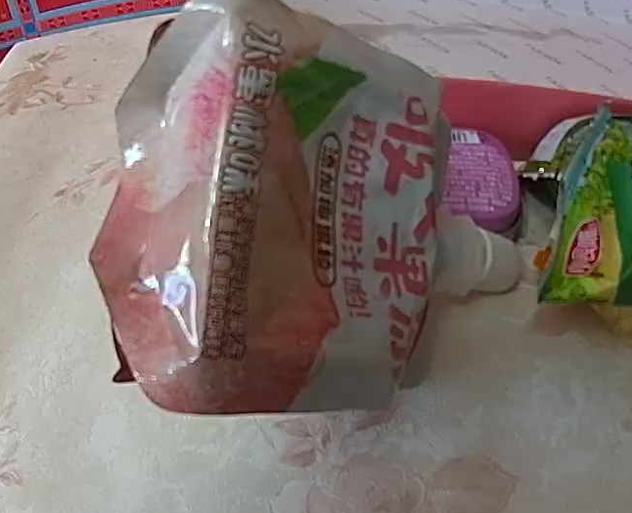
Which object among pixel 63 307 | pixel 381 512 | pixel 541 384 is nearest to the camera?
pixel 381 512

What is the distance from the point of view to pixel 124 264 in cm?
9.3

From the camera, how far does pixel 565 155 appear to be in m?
0.155

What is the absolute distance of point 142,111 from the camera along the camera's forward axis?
95 mm

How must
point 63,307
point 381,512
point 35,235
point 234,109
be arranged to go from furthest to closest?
point 35,235
point 63,307
point 381,512
point 234,109

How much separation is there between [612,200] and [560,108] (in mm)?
72

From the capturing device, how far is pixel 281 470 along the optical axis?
0.398 ft

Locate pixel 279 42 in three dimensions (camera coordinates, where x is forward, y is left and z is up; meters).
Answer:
(0.093, 0.006, 0.035)

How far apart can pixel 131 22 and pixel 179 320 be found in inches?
11.28

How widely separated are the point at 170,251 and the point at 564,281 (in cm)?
8.2

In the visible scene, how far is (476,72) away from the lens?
0.809ft

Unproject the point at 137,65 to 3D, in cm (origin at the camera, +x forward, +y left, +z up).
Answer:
(27.2, 8.5, 9.5)

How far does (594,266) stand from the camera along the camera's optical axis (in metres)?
0.119

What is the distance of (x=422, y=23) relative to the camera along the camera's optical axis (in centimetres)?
28.6

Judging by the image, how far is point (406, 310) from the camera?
0.117 metres

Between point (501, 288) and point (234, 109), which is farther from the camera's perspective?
point (501, 288)

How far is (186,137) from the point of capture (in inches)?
3.61

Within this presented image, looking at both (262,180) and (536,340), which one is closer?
(262,180)

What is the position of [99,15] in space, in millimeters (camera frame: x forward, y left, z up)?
(329, 130, 153)

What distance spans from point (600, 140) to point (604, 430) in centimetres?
7.1

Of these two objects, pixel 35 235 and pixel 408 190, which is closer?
pixel 408 190

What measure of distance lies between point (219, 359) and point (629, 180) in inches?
3.65

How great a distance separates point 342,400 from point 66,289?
10.1 cm
